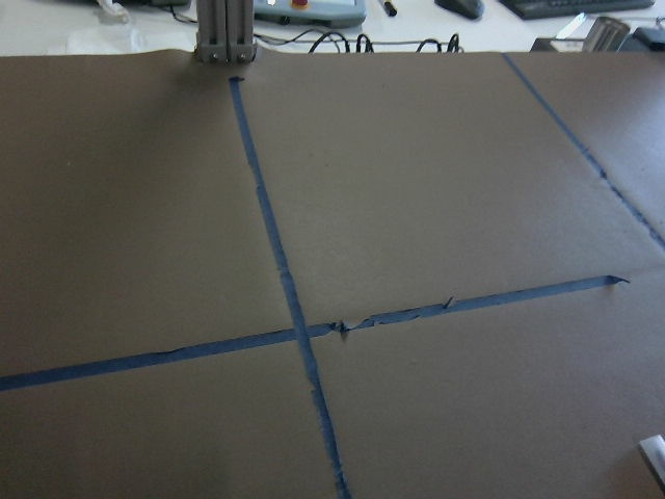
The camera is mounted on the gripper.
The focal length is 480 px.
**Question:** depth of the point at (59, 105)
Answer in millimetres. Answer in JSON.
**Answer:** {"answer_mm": 528}

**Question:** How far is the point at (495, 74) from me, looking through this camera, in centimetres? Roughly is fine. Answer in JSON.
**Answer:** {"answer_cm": 75}

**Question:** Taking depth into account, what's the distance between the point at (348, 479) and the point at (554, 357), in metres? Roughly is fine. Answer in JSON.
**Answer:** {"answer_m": 0.21}

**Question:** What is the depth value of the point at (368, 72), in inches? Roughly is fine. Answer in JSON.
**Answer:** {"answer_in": 27}

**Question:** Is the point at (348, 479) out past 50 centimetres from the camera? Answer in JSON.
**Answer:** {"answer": false}

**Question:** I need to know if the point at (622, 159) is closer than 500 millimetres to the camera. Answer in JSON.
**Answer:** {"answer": false}

